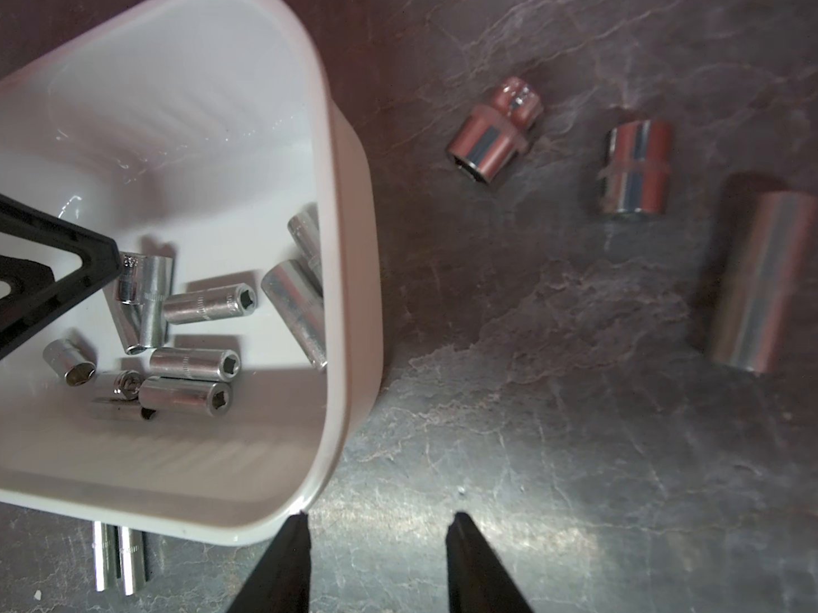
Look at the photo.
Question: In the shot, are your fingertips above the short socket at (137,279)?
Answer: No.

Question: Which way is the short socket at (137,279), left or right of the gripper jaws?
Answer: Left.

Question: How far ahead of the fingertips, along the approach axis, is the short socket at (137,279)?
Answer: 13.1 cm.

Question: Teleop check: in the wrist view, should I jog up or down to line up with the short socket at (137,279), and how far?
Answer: Up 1.7 cm.

